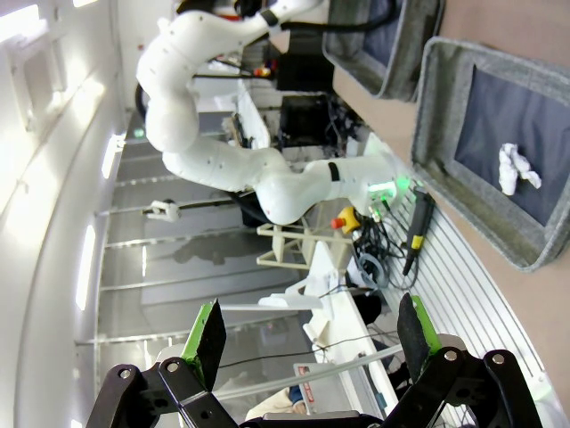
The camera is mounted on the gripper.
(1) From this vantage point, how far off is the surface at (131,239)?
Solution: Maybe 338.3 cm.
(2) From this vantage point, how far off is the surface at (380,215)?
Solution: Maybe 91.0 cm.
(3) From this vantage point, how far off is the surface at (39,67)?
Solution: Maybe 207.7 cm.
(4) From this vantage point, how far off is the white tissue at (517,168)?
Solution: Maybe 34.1 cm.
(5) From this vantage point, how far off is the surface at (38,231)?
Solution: Maybe 201.3 cm.
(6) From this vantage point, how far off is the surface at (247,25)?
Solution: Maybe 50.5 cm.
